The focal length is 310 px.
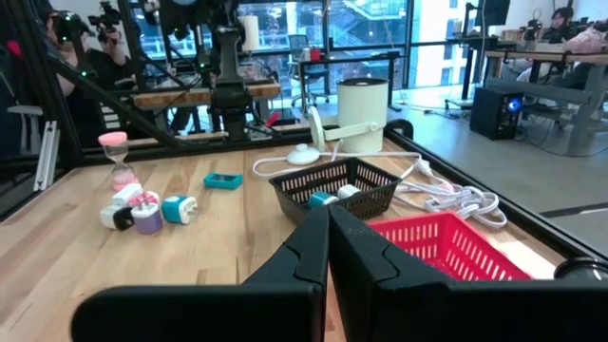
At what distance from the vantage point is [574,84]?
8.831ft

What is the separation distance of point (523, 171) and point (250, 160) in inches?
99.72

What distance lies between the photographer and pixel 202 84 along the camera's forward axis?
1692 mm

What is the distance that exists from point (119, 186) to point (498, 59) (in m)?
3.963

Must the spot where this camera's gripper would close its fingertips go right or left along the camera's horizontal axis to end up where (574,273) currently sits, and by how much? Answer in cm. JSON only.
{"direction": "right", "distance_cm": 24.1}

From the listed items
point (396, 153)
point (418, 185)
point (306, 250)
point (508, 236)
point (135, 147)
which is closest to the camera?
point (306, 250)

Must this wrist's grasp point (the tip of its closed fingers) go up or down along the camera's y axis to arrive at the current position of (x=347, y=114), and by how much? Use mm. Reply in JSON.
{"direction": "up", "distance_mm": 128}

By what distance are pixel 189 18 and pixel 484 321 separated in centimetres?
58.0

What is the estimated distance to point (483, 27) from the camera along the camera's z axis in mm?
3372

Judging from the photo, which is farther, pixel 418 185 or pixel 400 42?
pixel 400 42

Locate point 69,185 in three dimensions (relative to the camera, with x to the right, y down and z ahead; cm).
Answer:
(-44.5, 3.4, 58.6)

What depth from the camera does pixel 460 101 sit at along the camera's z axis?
392.4cm

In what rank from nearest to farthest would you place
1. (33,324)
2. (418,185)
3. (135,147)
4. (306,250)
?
1. (306,250)
2. (33,324)
3. (418,185)
4. (135,147)

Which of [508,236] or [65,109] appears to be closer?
[508,236]

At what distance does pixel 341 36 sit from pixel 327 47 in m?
0.281

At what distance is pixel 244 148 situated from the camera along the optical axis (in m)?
0.731

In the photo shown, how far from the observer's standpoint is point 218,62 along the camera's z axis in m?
0.733

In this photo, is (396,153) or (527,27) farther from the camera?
(527,27)

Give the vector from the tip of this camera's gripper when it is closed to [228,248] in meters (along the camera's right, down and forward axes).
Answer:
(-0.104, 0.082, 0.279)

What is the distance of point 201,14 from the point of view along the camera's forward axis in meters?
0.524

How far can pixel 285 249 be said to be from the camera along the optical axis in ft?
0.239

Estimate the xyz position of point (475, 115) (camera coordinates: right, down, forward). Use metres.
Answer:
(1.831, -0.559, 3.256)

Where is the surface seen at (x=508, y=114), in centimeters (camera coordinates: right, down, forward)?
(200.1, -52.1, 297.7)

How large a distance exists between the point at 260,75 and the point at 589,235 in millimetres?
2040

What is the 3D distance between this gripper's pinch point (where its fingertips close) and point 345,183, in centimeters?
39.7

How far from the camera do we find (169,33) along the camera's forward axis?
1.772 feet

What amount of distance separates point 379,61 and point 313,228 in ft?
16.217
